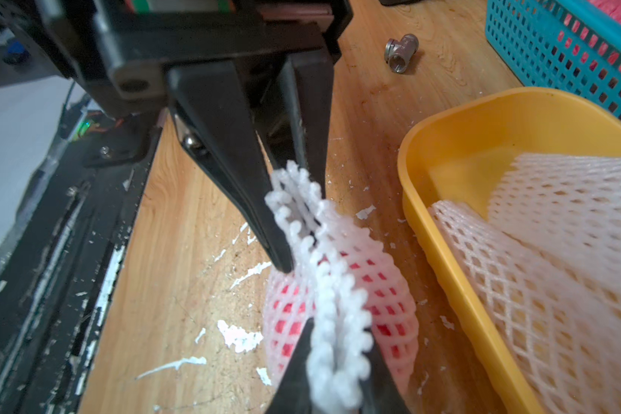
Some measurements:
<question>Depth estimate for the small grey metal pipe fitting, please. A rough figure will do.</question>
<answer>Its depth is about 0.32 m.</answer>
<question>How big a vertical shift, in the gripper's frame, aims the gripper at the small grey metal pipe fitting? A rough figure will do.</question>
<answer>Just 0.08 m up.</answer>
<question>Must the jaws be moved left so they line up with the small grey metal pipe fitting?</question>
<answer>No.</answer>
